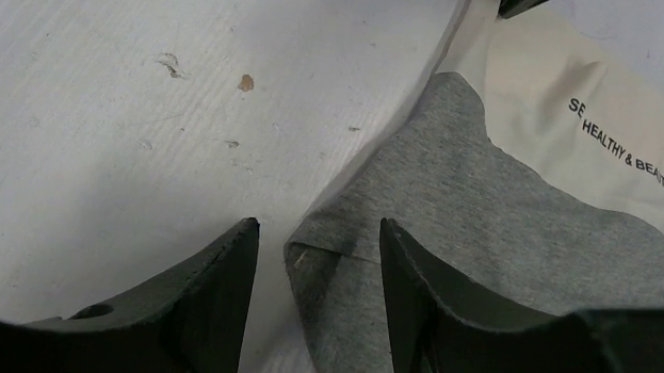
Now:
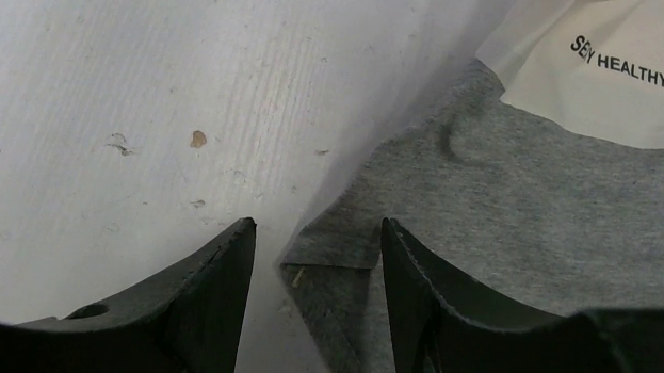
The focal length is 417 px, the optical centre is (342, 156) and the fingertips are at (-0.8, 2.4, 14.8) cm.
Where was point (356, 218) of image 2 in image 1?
[364, 207]
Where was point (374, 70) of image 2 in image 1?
[411, 70]
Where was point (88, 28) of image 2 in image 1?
out of view
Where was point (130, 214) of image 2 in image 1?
[165, 136]
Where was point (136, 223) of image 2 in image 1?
[170, 146]
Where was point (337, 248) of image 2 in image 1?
[341, 235]
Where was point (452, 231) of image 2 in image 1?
[439, 243]
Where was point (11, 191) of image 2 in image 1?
[49, 78]
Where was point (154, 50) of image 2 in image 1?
out of view
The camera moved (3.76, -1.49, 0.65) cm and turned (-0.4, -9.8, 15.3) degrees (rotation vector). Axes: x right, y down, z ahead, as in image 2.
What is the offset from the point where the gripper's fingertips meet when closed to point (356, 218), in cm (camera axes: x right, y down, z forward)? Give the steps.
In image 1: (364, 207)
Lens distortion: small
Without the rotation = (364, 207) rotated by (0.4, 9.8, -15.3) degrees = (449, 188)
Disparity in x = 449 − 356 = 93 px
Pixels from centre = 449 − 342 = 107 px
Depth = (focal length × move right − pixels from centre × move ahead) / disparity = (417 × 3.76 − 107 × 0.65) / 93 = (1567.92 − 69.55) / 93 = 1498.37 / 93 = 16.1 cm
Right of the camera = (x − centre x) × depth / focal length = (356 − 342) × 16.1 / 417 = 0.5 cm
Down from the camera = (y − centre y) × depth / focal length = (218 − 156) × 16.1 / 417 = 2.4 cm
From the fingertips = (right, down, depth) − fingertips = (0.5, 2.4, 16.1) − (-0.8, 2.4, 14.8) = (1.3, 0.0, 1.3) cm
Is that point where the fingertips would close? maybe
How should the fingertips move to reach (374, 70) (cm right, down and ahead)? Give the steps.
In image 1: (411, 70)
Lens distortion: small
Without the rotation = (411, 70) rotated by (0.4, 9.8, -15.3) degrees = (459, 38)
Disparity in x = 459 − 374 = 85 px
Pixels from centre = 459 − 342 = 117 px
Depth = (focal length × move right − pixels from centre × move ahead) / disparity = (417 × 3.76 − 117 × 0.65) / 85 = (1567.92 − 76.05) / 85 = 1491.87 / 85 = 17.6 cm
Right of the camera = (x − centre x) × depth / focal length = (374 − 342) × 17.6 / 417 = 1.4 cm
Down from the camera = (y − centre y) × depth / focal length = (70 − 156) × 17.6 / 417 = -3.6 cm
From the fingertips = (right, down, depth) − fingertips = (1.4, -3.6, 17.6) − (-0.8, 2.4, 14.8) = (2.2, -6.0, 2.8) cm
Is that point where the fingertips would close? no
